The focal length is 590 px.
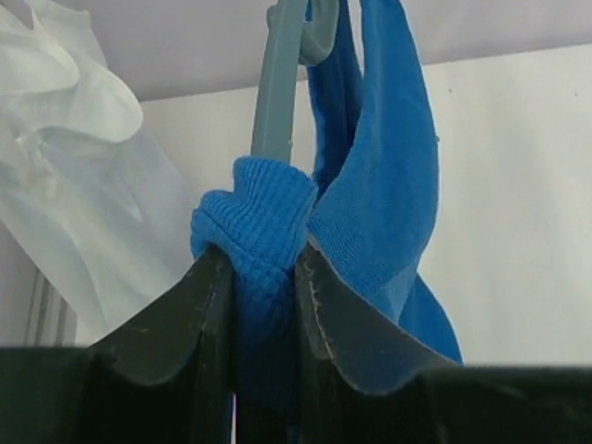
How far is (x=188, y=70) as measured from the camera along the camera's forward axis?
71.6 cm

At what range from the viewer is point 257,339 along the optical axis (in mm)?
117

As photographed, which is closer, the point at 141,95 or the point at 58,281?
the point at 58,281

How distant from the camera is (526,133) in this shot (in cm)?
67.3

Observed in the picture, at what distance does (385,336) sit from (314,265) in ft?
0.119

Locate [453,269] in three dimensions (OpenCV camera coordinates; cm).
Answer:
(15.7, 4.6, 60.4)

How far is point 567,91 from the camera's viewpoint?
0.695m

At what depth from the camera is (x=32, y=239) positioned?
340mm

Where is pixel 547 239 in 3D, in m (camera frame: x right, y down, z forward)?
(0.252, 0.016, 0.610)

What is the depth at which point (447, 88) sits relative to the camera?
71.3 cm

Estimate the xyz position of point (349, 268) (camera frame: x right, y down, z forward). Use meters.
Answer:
(0.015, 0.013, 0.172)

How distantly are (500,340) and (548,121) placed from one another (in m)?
0.267

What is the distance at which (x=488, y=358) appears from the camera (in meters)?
0.561

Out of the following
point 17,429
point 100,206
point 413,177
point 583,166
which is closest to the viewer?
point 17,429

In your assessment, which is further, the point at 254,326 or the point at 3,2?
the point at 3,2

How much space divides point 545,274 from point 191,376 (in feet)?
1.931

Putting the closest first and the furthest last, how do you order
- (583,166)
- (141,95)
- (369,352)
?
1. (369,352)
2. (583,166)
3. (141,95)

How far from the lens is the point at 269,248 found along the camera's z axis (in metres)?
0.120

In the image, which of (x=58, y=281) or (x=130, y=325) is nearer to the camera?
(x=130, y=325)

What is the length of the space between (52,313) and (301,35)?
1.798ft

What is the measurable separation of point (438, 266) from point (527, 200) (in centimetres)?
12.3

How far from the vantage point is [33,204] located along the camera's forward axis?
321mm

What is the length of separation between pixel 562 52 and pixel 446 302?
0.364 metres
